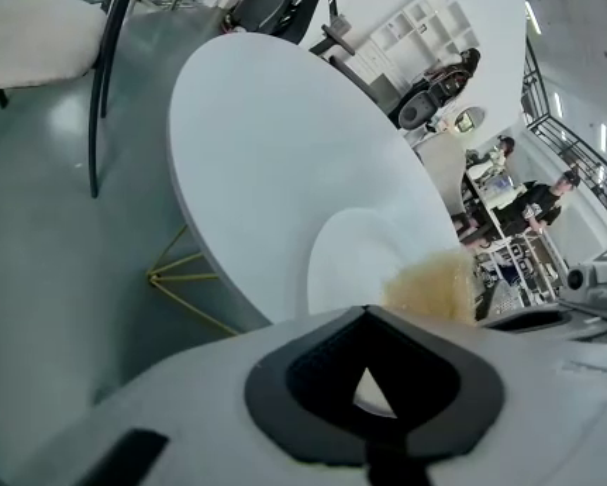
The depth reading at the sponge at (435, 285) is 10.7 centimetres.
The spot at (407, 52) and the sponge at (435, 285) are 316.5 centimetres apart.
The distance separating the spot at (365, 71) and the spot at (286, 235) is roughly 269.5 centimetres.
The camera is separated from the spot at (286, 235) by 13.3 centimetres.
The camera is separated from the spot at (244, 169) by 13.2 centimetres.
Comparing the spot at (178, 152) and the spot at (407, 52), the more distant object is the spot at (407, 52).
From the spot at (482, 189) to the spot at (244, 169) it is 151.9 centimetres.
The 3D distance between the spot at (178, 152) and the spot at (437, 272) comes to 15.9 centimetres.
